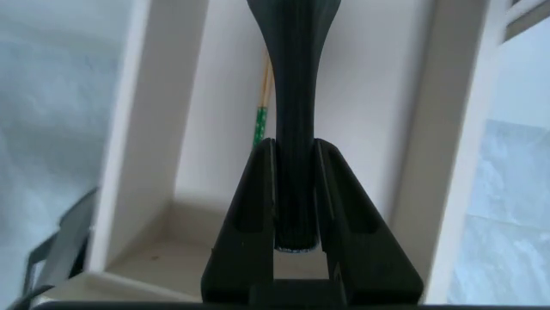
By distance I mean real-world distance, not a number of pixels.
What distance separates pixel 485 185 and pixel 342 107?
577 mm

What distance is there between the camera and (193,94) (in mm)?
414

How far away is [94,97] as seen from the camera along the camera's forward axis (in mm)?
860

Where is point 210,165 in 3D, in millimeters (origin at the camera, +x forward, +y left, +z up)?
(419, 93, -17)

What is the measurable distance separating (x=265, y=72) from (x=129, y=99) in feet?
0.604

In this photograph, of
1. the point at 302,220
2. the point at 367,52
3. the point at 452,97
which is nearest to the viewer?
the point at 302,220

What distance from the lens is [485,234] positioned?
2.386ft

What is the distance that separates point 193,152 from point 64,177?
74.2 centimetres

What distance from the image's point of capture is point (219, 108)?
0.410m

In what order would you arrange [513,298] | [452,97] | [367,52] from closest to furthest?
[452,97] → [367,52] → [513,298]

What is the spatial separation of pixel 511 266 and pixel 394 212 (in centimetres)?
62.1

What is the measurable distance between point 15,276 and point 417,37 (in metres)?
1.362

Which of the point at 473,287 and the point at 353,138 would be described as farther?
the point at 473,287

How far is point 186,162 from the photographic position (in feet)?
1.390

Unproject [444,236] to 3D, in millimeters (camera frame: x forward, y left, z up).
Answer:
(243, -150, -71)

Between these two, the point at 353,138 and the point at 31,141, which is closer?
the point at 353,138

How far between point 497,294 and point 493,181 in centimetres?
30.3

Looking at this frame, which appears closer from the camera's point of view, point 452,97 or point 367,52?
point 452,97

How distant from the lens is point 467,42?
0.872 feet

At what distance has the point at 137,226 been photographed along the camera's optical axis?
0.352m

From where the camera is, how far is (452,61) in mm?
290

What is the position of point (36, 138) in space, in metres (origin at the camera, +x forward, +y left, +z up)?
(0.902, 0.767, 0.053)

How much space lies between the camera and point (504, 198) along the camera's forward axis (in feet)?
2.327
